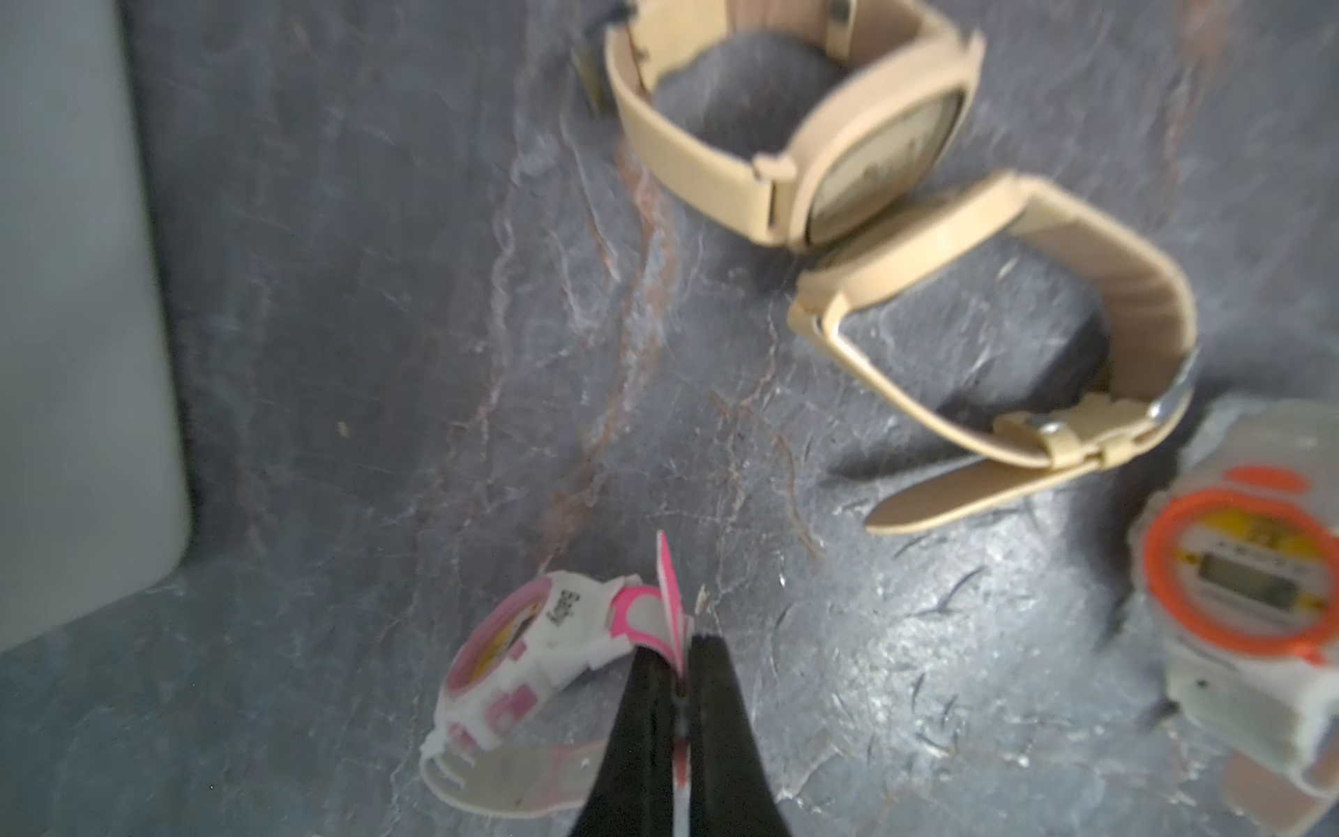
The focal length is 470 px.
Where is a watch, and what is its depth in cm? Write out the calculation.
Position in the image: (797, 196)
Opposite edges: (623, 125), (959, 125)
Size in pixels = 959 - 623 = 336 px
Physical size: about 5.9 cm
Distance from the camera = focal length * physical size / size in pixels = 470 * 5.9 / 336 = 8.3 cm
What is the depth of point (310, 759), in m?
0.137
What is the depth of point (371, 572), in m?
0.128
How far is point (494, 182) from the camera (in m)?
0.113
